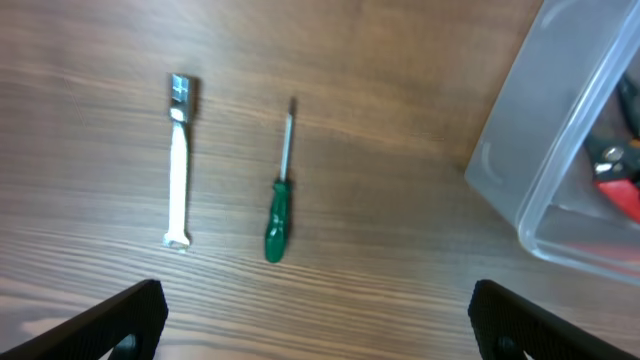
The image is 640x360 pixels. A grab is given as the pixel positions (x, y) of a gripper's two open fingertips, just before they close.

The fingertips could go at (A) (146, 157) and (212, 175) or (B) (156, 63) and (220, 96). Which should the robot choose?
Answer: B

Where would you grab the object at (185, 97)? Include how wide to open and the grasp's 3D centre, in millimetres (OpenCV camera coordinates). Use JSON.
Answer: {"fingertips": [[147, 105], [216, 121]], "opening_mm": 52, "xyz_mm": [-103, -50, 241]}

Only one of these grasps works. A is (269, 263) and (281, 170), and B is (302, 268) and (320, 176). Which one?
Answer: A

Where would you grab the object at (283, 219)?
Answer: [[254, 217], [300, 222]]

